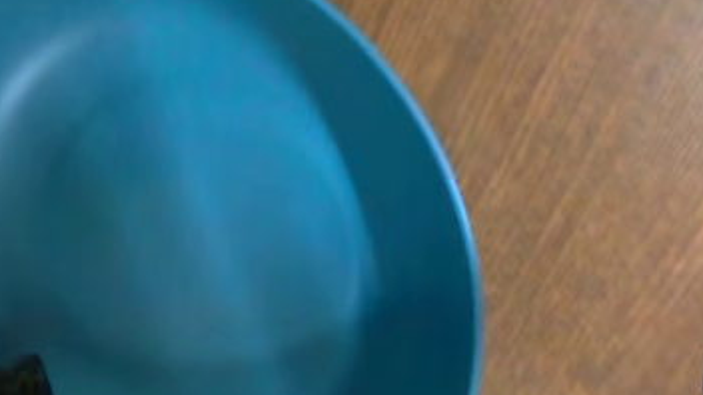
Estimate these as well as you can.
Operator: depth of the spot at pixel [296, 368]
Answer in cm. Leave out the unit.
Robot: 22.4
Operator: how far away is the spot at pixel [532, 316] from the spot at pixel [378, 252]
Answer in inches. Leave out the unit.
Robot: 2.0
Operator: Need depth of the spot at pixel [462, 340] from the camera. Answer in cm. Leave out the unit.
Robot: 18.3
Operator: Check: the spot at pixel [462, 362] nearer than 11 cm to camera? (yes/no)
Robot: No.
